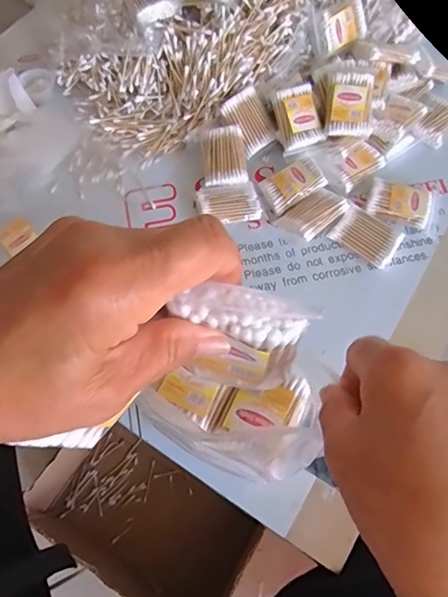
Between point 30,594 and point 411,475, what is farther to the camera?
point 30,594

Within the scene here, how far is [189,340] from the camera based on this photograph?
7.07 inches

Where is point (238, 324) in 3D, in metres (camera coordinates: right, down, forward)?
(0.006, 0.010, 0.178)

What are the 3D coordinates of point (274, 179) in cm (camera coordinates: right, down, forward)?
(6.4, -14.9, 56.8)

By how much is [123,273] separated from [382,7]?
0.662 meters

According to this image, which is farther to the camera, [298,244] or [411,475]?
[298,244]

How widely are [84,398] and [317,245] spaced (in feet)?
1.466

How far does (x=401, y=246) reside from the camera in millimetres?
556

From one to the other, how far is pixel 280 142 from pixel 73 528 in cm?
74.3

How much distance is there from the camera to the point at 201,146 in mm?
581

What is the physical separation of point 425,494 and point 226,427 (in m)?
0.174

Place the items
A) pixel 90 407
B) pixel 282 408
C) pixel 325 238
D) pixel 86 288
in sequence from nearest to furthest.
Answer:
pixel 86 288
pixel 90 407
pixel 282 408
pixel 325 238

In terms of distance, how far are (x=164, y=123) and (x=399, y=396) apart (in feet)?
1.750

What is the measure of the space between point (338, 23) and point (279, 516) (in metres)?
0.589

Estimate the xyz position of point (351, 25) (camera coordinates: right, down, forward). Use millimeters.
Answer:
(168, -360, 595)

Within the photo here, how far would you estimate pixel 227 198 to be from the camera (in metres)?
0.562

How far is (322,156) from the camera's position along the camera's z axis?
22.46 inches

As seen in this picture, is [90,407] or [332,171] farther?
[332,171]

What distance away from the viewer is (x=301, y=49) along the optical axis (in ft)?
1.931

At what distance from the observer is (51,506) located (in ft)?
2.679

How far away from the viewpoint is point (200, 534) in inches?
32.35

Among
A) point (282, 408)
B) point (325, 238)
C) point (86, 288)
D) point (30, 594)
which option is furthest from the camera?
point (325, 238)

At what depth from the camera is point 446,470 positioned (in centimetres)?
17.1
